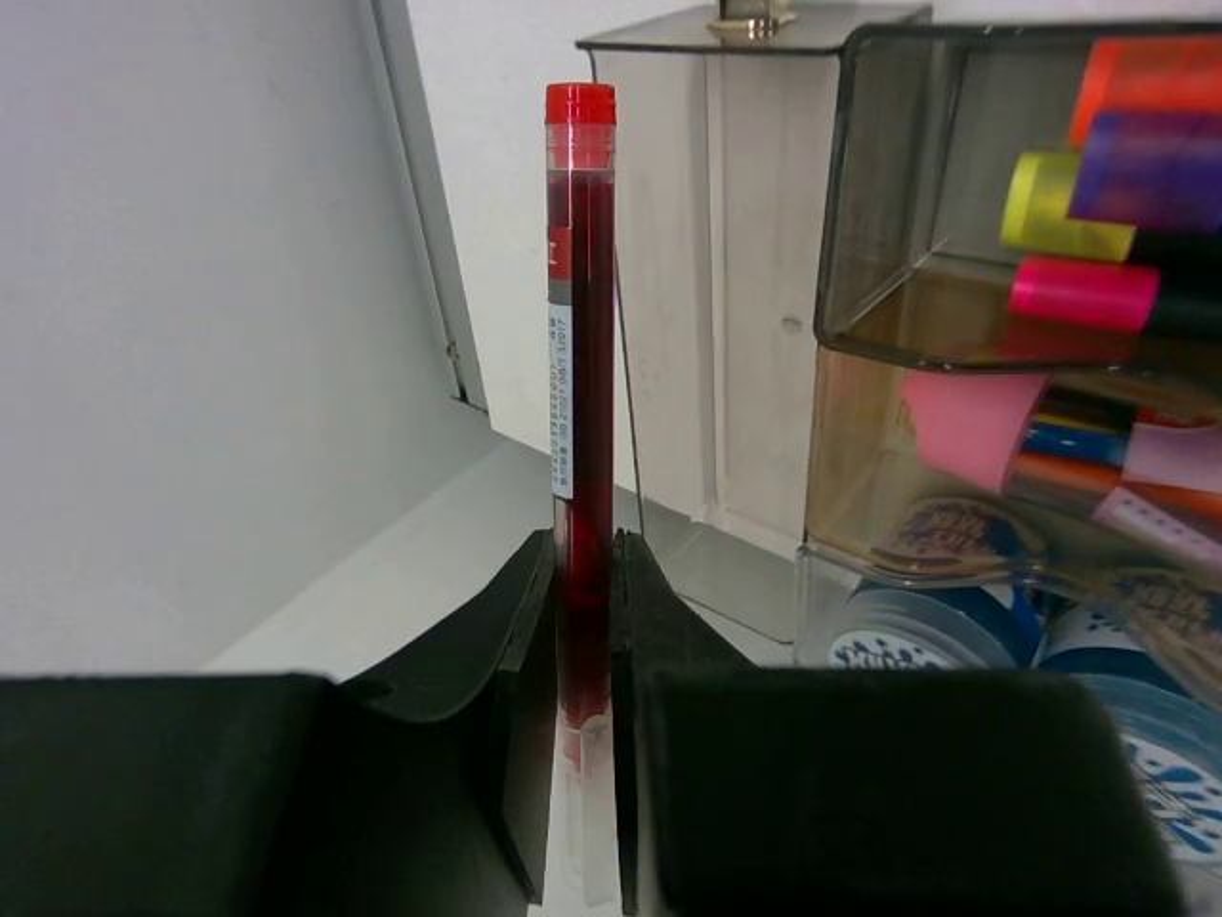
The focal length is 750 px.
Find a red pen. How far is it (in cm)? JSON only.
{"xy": [583, 325], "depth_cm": 10.4}
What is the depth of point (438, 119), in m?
0.355
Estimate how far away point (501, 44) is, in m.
0.308
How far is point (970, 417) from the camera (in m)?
0.224
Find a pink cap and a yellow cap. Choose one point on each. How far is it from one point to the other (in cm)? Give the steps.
Pink cap: at (1085, 293), depth ≈ 19.4 cm
Yellow cap: at (1060, 207), depth ≈ 19.7 cm
Offset in the image plane ≈ 2.4 cm
Depth offset = 19.7 − 19.4 = 0.3 cm
Straight-line distance = √(offset in the image plane² + depth offset²) = √(2.4² + 0.3²) = 2.4 cm
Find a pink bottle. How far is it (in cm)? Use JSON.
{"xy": [967, 426], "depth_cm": 22.5}
